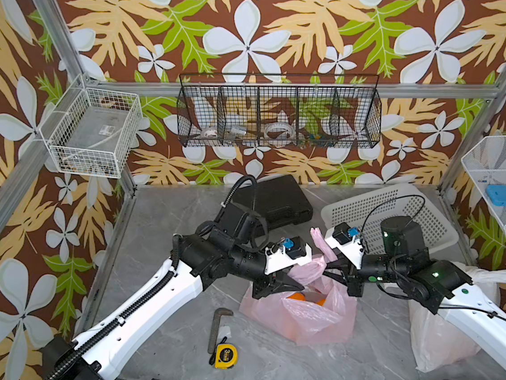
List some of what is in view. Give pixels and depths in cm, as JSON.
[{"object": "large metal hex key", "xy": [218, 312], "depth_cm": 91.9}, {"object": "black wire basket", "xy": [221, 110], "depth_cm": 98.1}, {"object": "white wire basket", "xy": [92, 133], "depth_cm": 86.4}, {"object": "yellow tape measure", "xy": [225, 355], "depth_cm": 82.6}, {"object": "white tape roll in basket", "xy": [275, 129], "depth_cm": 100.1}, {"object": "blue object in basket", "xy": [500, 194], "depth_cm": 84.2}]
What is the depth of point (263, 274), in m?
0.620
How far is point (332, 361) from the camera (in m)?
0.844
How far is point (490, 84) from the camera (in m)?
0.952
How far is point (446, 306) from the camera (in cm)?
52.1
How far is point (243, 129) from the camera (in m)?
0.995
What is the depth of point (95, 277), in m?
1.042
